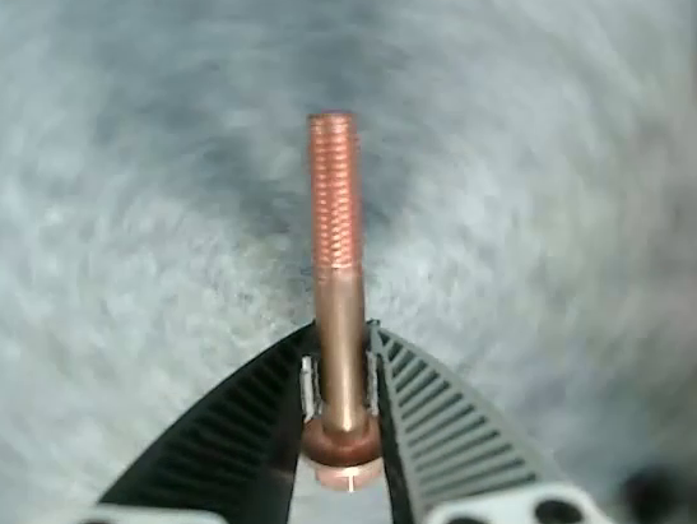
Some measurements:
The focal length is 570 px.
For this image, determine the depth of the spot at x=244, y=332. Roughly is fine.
Approximately 14 centimetres
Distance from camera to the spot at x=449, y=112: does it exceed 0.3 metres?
No
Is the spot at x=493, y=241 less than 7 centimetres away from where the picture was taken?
No
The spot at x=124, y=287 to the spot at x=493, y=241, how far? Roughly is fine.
Approximately 9 centimetres
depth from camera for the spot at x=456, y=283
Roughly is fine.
Approximately 14 centimetres
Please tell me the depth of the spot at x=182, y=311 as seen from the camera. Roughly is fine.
Approximately 14 centimetres
